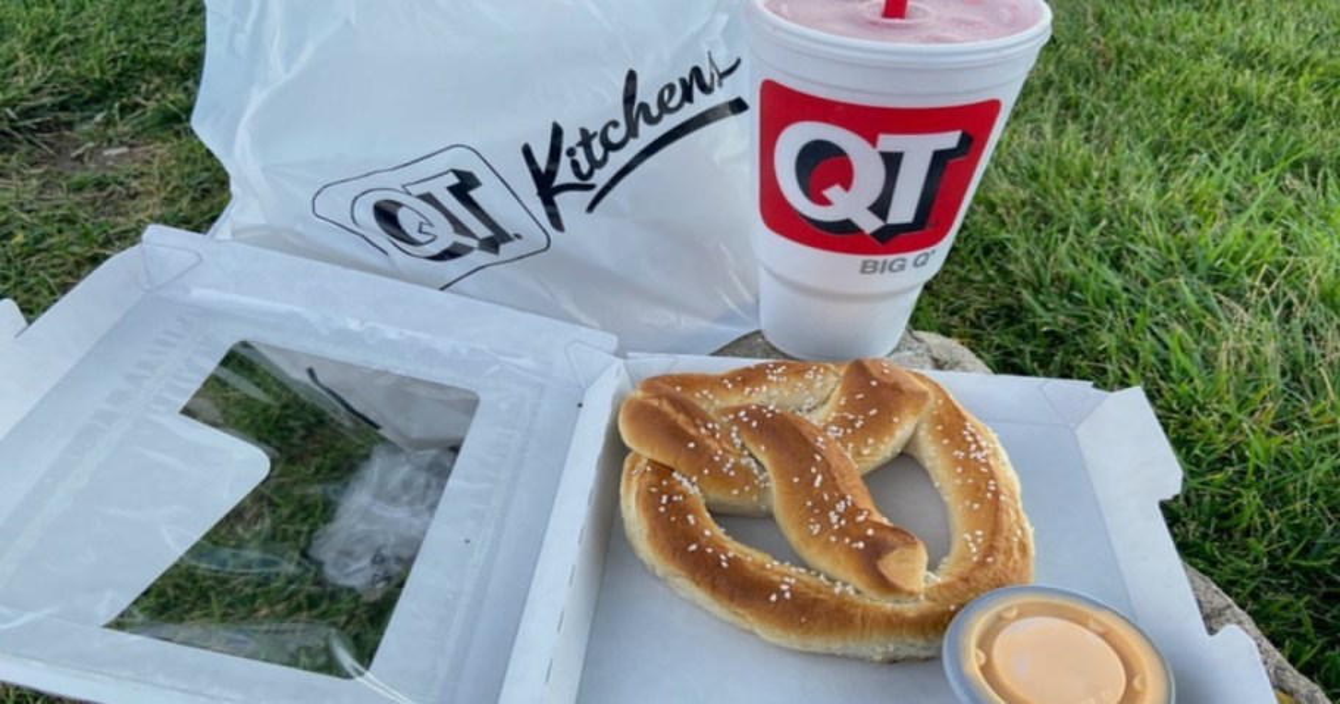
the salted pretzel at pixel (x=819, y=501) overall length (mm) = 145
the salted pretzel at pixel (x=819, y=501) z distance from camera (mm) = 537
